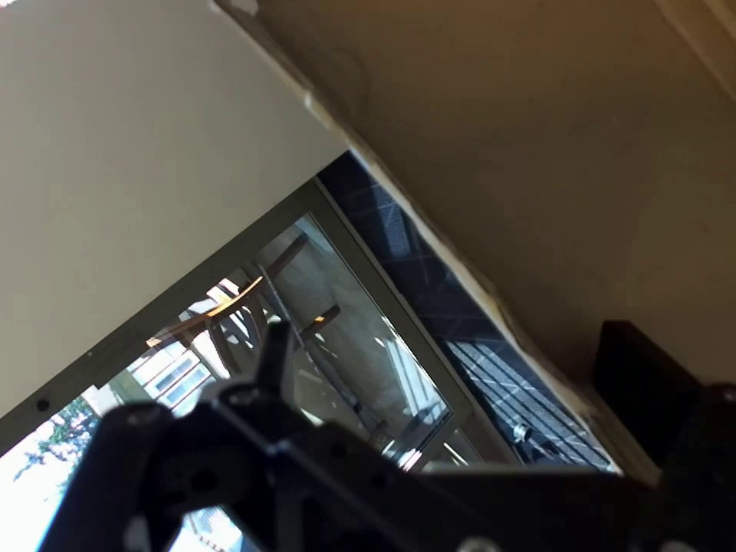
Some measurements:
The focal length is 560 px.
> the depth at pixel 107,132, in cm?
128.5 cm.
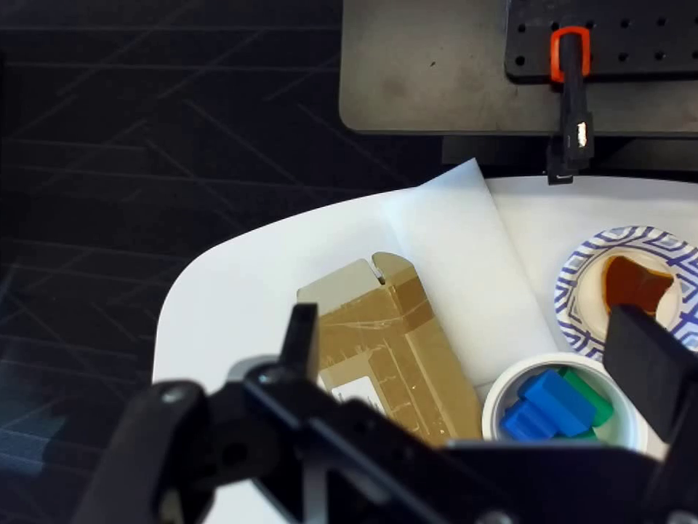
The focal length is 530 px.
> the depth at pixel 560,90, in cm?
43.7 cm.
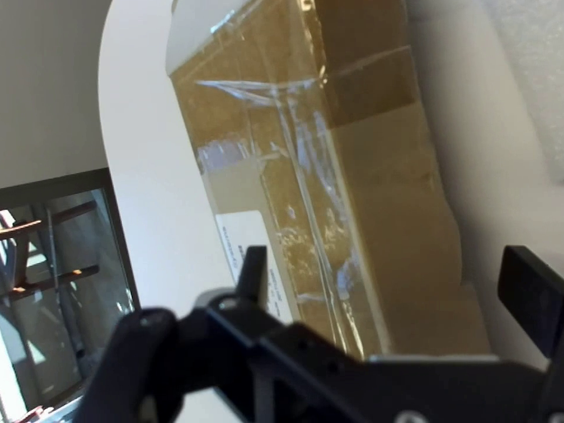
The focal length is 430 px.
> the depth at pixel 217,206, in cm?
23.9 cm.
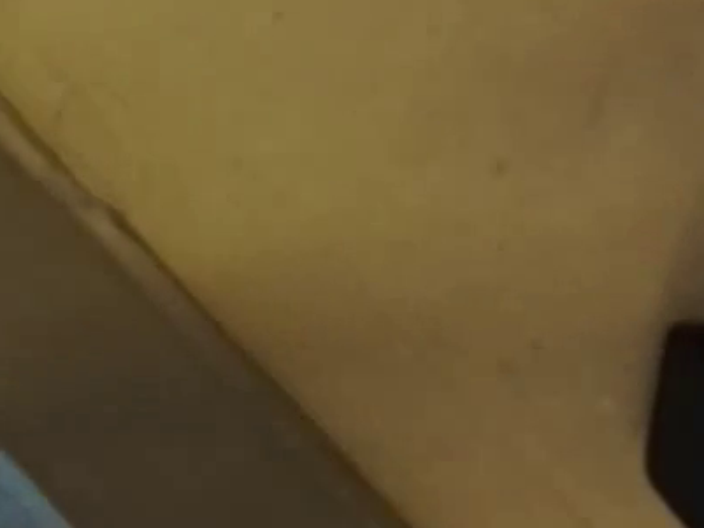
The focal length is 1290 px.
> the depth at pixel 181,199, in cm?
19.5 cm.
